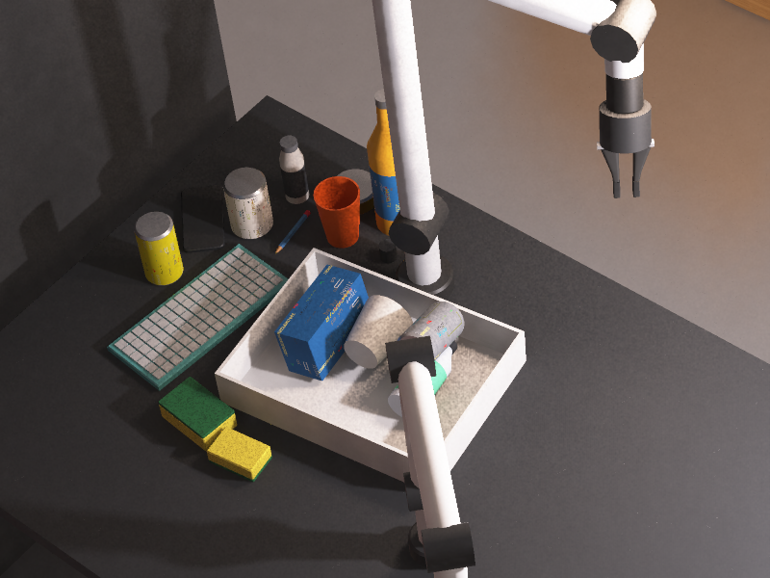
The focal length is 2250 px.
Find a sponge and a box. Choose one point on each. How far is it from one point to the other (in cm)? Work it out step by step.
Sponge: at (239, 454), depth ≈ 353.9 cm
Box: at (321, 322), depth ≈ 360.4 cm
Offset in the image plane ≈ 24.3 cm
Depth offset = 360.4 - 353.9 = 6.5 cm
Distance = sqrt(offset in the image plane^2 + depth offset^2) = sqrt(24.3^2 + 6.5^2) = 25.2 cm
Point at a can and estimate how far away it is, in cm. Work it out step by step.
Location: (247, 202)
Edge pixels: (241, 167), (255, 238)
Apparent size = sqrt((255 - 241)^2 + (238 - 167)^2) = 72 px
True size ≈ 12.6 cm
Distance = focal length * true size / apparent size = 2250 * 12.6 / 72 = 393.8 cm
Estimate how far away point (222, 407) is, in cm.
359.3
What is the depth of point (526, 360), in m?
3.651
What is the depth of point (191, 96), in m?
4.115
